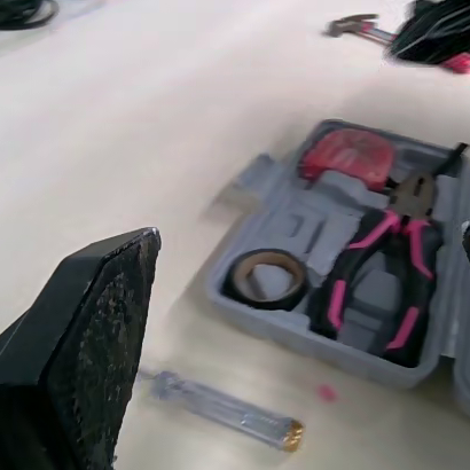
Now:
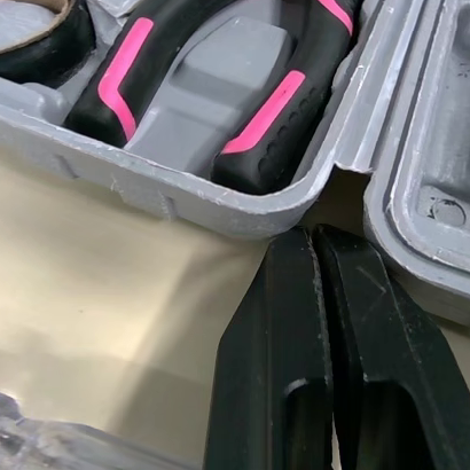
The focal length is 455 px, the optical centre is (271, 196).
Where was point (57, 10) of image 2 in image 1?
[290, 270]
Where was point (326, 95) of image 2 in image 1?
[426, 316]
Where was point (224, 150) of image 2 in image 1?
[388, 346]
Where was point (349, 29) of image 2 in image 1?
[431, 279]
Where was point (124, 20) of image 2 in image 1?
[325, 277]
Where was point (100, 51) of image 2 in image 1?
[310, 289]
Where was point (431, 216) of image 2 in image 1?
out of view
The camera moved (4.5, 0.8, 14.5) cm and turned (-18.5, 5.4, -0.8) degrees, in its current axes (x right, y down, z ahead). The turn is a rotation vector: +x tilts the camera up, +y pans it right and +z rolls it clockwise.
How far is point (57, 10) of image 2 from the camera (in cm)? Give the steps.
Match in image 1: (290, 270)
Lens distortion: small
With the camera's turn undone = (290, 270) rotated by (18.5, -5.4, 0.8) degrees = (247, 122)
Parallax in x = 247 - 57 = 190 px
Pixels from centre = 247 - 271 = -24 px
Depth = (focal length * move right - pixels from centre * move ahead) / parallax = (455 * 4.5 - (-24) * 14.5) / 190 = (2047.5 - (-348)) / 190 = 2395.5 / 190 = 12.6 cm
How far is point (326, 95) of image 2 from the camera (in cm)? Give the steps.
Match in image 1: (426, 316)
Lens distortion: small
With the camera's turn undone = (426, 316) rotated by (18.5, -5.4, 0.8) degrees = (375, 167)
Parallax in y = 167 - 95 = 72 px
Pixels from centre = 167 - 196 = -29 px
Depth = (focal length * move down - pixels from centre * move ahead) / parallax = (455 * 0.8 - (-29) * 14.5) / 72 = (364 - (-420.5)) / 72 = 784.5 / 72 = 10.9 cm
